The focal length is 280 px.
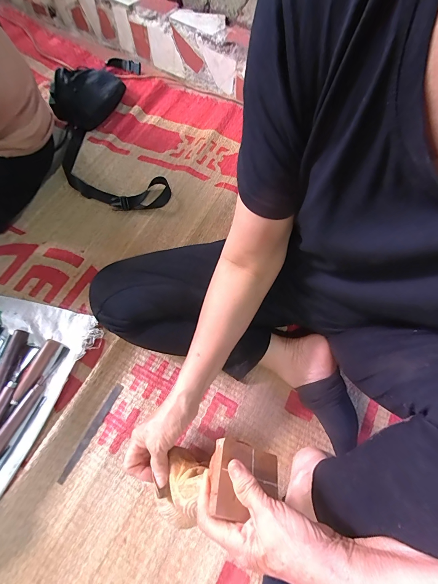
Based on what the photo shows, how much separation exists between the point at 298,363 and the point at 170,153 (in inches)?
23.04

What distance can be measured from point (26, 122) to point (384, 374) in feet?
2.360

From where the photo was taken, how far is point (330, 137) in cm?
19.3

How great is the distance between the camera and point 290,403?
19.35 inches

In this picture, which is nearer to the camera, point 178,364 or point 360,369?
point 360,369

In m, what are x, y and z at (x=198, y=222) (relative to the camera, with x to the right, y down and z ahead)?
(-0.047, -0.158, 0.634)

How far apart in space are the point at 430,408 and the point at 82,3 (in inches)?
46.43

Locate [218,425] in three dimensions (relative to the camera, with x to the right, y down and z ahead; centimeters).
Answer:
(0.0, 22.9, 47.6)

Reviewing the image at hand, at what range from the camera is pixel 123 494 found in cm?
43.3

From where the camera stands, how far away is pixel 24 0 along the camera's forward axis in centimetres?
80.8

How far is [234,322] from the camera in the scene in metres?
0.375

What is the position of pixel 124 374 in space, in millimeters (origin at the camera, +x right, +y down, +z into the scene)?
(-170, 149, 502)

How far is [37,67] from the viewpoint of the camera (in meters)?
0.745

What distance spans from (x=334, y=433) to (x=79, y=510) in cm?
40.6

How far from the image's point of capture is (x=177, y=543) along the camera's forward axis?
41.2 cm

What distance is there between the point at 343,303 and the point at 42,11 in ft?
3.948

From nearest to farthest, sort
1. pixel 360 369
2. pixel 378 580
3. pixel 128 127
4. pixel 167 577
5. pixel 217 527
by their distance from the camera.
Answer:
pixel 378 580, pixel 217 527, pixel 360 369, pixel 167 577, pixel 128 127

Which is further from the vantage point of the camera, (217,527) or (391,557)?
(217,527)

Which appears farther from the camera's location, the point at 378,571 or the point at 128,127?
the point at 128,127

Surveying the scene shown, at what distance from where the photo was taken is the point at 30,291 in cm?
54.4

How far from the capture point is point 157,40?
0.755m

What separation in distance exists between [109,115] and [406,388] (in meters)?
0.859

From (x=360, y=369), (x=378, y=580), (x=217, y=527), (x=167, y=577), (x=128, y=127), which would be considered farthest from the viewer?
(x=128, y=127)
